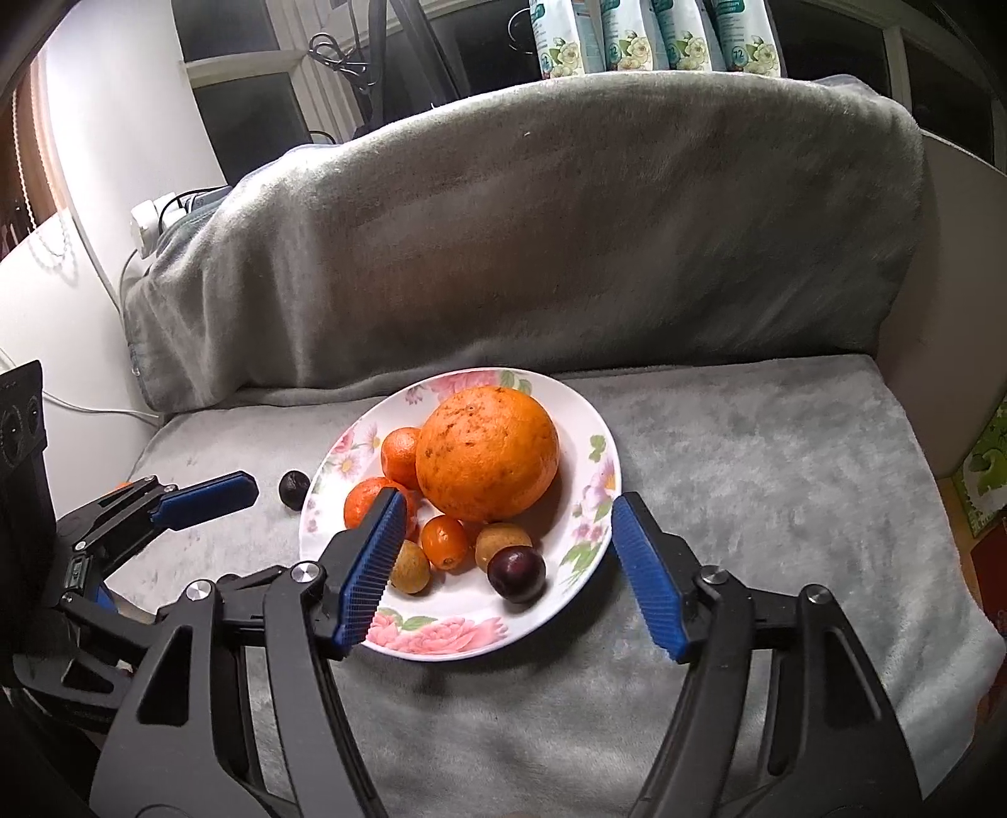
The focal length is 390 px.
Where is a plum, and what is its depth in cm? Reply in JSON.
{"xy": [515, 572], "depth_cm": 14.0}
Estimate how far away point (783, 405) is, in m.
0.196
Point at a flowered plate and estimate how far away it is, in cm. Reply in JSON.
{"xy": [456, 620], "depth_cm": 14.8}
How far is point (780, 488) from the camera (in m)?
0.163
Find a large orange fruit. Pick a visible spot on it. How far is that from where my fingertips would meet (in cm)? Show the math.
Where the fingertips would meet: at (509, 504), depth ≈ 12.9 cm
Large orange fruit: at (488, 447), depth ≈ 16.3 cm
Ahead = object depth − fingertip depth = 16.3 − 12.9 = 3.4 cm
Right of the fingertips ≈ -0.9 cm
Down from the fingertips ≈ -1.5 cm
Straight-line distance = √(ahead² + right² + down²) = √(3.4² + (-0.9)² + (-1.5)²) = 3.8 cm
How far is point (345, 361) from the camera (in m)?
0.308
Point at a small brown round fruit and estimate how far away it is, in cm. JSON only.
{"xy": [498, 535], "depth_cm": 16.4}
